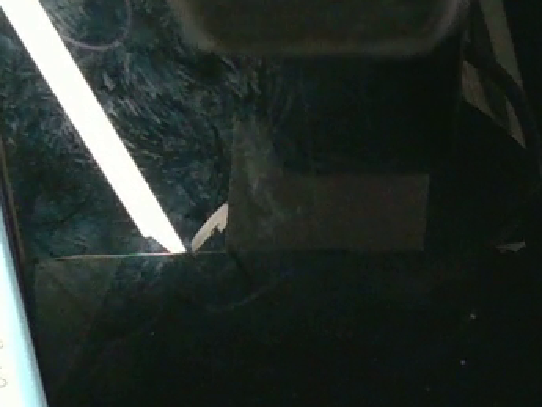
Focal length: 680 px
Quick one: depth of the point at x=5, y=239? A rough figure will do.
0.08 metres
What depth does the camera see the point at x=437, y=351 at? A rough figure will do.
0.08 metres
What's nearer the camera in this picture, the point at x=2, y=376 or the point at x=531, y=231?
the point at x=531, y=231
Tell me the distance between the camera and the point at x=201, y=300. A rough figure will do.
0.08 metres
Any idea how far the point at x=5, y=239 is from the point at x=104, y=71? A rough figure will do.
0.02 metres
